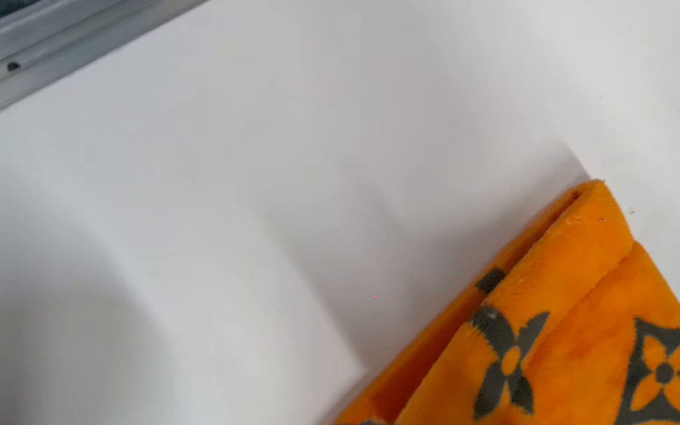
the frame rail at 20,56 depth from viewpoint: 219 mm
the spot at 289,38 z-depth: 220 mm
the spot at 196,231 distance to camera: 200 mm
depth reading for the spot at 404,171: 217 mm
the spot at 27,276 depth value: 190 mm
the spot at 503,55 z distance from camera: 238 mm
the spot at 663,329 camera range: 212 mm
